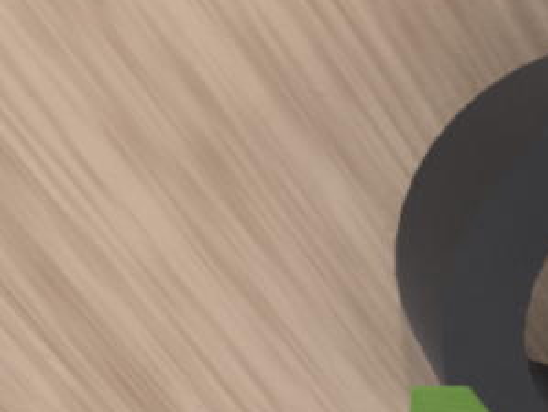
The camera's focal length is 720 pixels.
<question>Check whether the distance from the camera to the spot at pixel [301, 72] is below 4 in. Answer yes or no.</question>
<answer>No</answer>
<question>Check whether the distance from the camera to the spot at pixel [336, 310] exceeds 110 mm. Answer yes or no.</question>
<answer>Yes</answer>
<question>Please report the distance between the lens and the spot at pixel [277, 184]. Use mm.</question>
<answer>198</answer>
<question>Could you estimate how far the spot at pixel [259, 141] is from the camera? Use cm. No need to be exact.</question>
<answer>19</answer>
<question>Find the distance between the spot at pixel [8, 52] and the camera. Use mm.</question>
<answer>184</answer>
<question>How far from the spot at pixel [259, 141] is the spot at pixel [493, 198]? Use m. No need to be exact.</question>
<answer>0.07</answer>
